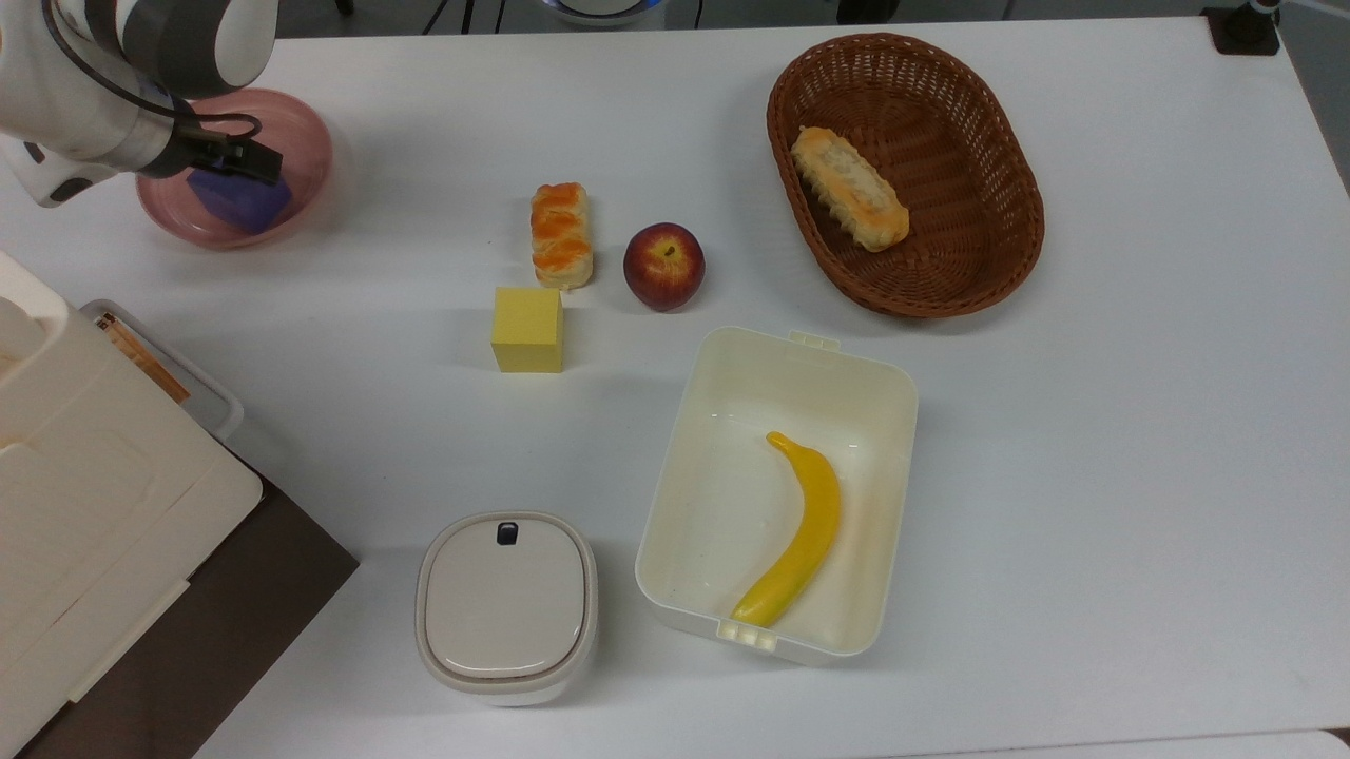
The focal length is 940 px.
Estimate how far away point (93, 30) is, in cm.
61.5
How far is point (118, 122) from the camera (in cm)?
68.0
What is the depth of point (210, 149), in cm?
81.3
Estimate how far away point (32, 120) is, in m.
0.613
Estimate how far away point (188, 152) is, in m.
0.781
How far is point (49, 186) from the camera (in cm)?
71.4
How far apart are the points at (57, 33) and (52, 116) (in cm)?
5.3
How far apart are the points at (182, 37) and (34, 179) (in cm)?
22.0
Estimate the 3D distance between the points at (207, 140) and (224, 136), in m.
0.038
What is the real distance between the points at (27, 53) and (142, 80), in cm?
12.3
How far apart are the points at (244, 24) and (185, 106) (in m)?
0.199
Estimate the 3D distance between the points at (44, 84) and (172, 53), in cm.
8.4
